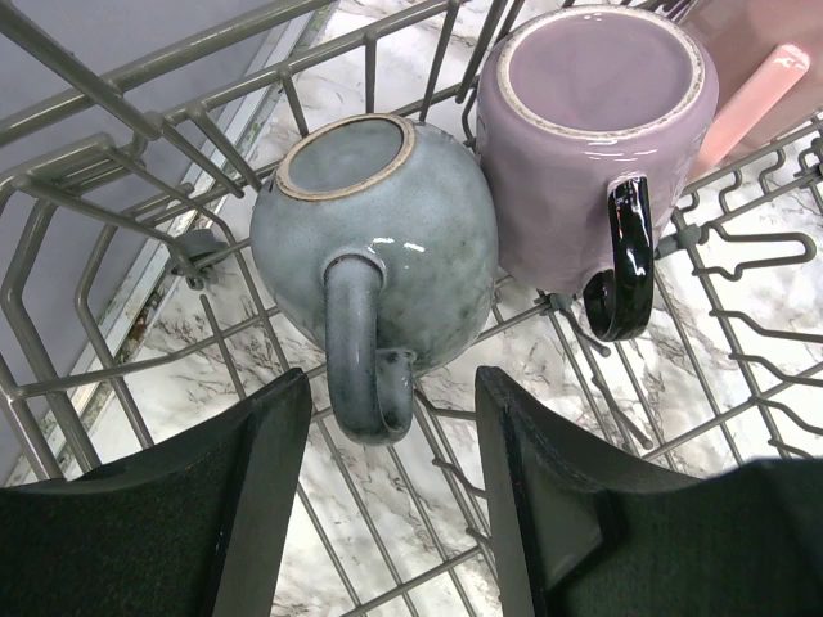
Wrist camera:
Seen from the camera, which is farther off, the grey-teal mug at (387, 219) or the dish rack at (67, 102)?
grey-teal mug
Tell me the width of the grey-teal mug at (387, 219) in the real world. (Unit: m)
0.084
